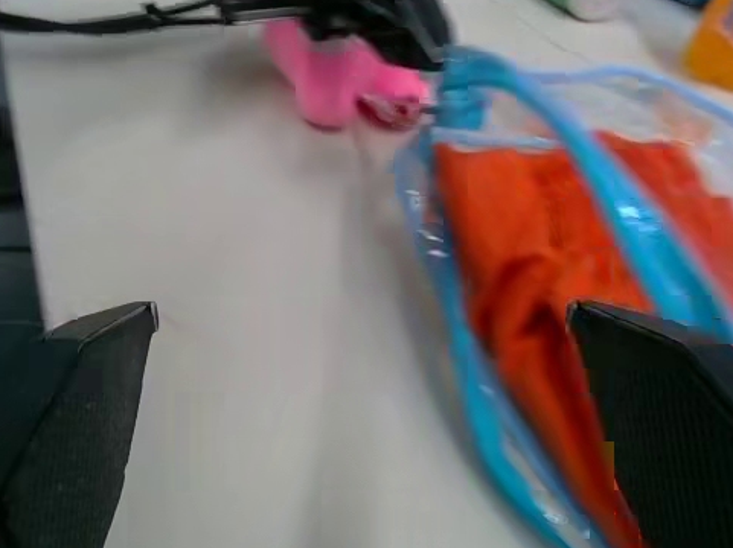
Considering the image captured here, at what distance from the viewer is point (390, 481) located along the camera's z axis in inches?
7.73

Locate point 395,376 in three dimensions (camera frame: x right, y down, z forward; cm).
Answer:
(1.0, 3.8, 22.5)

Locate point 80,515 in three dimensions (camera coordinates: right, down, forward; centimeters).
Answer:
(-3.3, 2.8, 6.7)

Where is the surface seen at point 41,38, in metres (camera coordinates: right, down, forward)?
(-0.198, -0.144, 0.350)

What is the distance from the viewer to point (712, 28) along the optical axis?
0.469m

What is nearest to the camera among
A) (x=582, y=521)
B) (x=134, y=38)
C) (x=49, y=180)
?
(x=582, y=521)

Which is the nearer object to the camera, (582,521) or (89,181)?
(582,521)

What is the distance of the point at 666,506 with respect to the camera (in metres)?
0.078

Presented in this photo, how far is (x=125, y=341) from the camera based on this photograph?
0.282 feet

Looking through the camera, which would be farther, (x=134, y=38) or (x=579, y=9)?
(x=579, y=9)

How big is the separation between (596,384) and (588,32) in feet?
1.660

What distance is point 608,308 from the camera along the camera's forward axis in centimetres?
10.1

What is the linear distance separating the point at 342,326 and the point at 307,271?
0.032 m

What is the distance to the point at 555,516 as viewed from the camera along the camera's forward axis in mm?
193

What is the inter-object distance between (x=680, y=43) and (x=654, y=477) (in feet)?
1.860

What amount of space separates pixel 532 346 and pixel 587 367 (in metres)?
0.114

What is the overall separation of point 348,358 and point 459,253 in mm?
60

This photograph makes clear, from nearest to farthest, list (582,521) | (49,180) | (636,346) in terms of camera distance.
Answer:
(636,346), (582,521), (49,180)

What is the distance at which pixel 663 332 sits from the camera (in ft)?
0.273

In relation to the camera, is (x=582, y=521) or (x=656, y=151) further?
(x=656, y=151)

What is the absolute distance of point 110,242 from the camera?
250 mm

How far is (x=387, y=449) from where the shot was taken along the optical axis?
0.204 meters

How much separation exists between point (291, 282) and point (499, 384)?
91 mm
